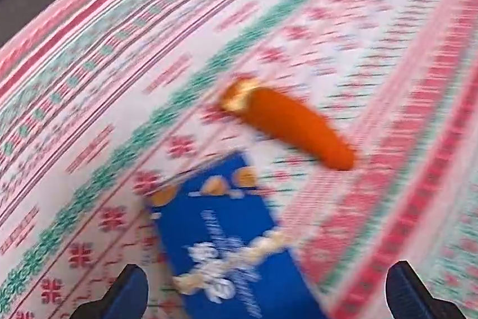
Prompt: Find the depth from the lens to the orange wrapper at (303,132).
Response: About 17.9 centimeters.

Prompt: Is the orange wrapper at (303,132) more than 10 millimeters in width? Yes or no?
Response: yes

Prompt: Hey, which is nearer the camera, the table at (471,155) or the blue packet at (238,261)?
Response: the blue packet

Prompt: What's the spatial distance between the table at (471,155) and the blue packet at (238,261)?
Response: Around 15.1 centimeters, point to point.

